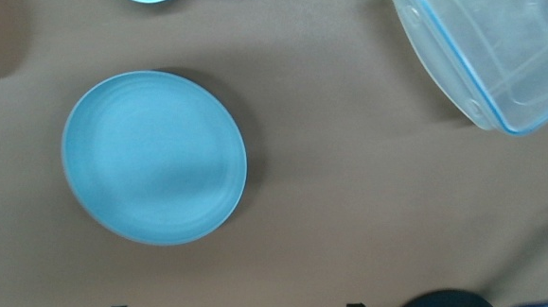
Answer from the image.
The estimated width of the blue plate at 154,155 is 20.0 cm.
